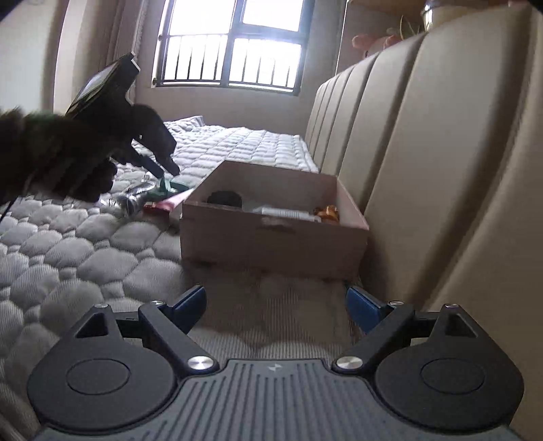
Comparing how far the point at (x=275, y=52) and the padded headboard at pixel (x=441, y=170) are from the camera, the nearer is the padded headboard at pixel (x=441, y=170).
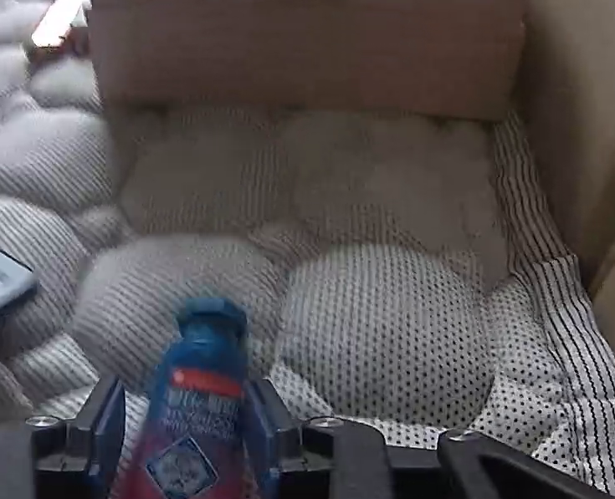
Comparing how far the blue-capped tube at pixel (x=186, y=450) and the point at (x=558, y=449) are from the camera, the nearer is the blue-capped tube at pixel (x=186, y=450).
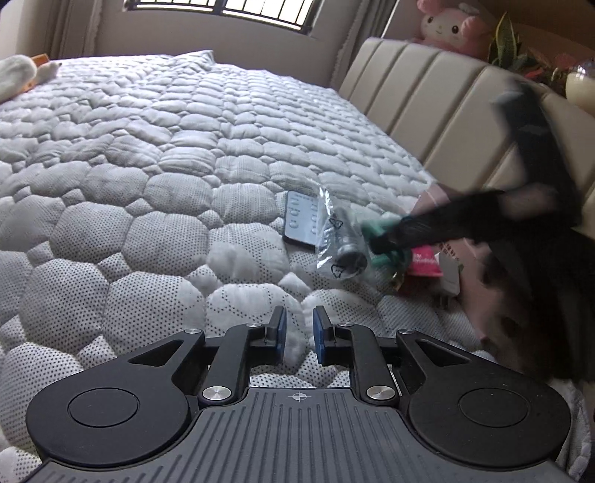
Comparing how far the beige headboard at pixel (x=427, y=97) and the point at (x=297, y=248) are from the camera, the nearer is the point at (x=297, y=248).
